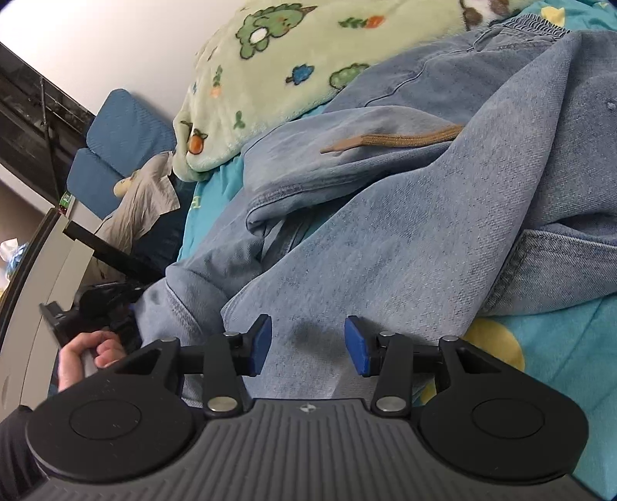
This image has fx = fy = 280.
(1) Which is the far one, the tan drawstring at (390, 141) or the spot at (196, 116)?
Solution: The spot at (196, 116).
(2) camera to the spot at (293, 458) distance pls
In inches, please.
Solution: 1.7 in.
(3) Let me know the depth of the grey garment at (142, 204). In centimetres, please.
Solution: 82.6 cm.
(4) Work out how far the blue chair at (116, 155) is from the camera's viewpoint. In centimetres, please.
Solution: 102.9 cm.
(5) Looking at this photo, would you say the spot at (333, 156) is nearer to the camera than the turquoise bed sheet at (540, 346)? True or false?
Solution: False.
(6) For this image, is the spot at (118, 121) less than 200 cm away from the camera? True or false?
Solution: True.
